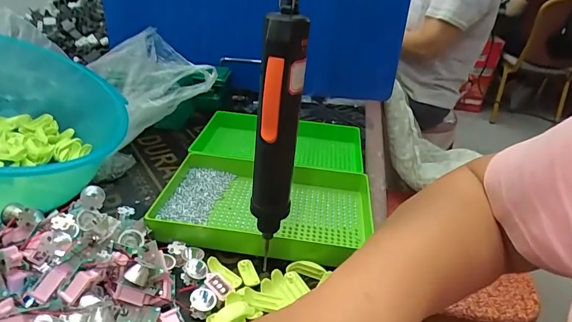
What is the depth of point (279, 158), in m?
0.285
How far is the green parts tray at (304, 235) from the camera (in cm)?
46.4
